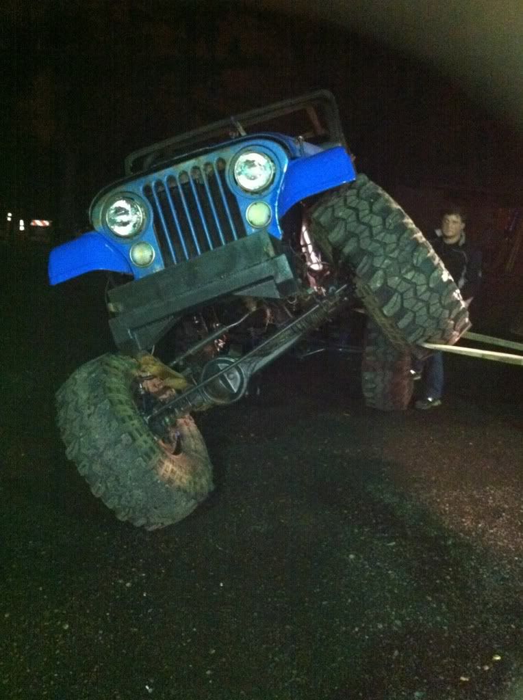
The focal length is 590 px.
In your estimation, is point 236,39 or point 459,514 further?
point 236,39

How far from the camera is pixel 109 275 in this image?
3.55 meters

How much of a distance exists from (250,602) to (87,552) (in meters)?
0.90

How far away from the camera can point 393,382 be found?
4746mm

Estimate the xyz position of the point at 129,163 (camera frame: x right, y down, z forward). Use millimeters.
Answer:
(-918, -1298, 4105)

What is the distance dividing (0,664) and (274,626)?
1093 mm

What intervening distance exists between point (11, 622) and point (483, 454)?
3.24 metres

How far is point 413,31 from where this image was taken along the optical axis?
3793mm

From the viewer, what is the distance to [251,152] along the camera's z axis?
3043mm

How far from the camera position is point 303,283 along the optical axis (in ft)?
12.1

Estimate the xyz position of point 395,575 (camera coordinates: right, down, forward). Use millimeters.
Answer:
(653, 1100, 2889)

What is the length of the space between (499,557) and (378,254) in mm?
1703

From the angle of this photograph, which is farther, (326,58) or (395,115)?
(395,115)

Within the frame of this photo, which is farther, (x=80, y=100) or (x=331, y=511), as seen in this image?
(x=80, y=100)

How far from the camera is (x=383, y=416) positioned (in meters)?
4.91

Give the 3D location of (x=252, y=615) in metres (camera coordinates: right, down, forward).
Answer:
(-0.04, 1.17, 2.60)

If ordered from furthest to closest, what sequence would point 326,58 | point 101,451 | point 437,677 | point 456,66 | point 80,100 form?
point 80,100, point 326,58, point 456,66, point 101,451, point 437,677

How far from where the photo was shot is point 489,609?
268cm

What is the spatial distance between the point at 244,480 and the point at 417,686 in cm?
174

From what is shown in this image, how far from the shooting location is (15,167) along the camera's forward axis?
16688 mm

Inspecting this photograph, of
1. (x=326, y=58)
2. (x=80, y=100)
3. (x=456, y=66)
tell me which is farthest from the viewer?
(x=80, y=100)

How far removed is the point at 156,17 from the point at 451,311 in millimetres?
7865

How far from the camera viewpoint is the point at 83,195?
603 inches
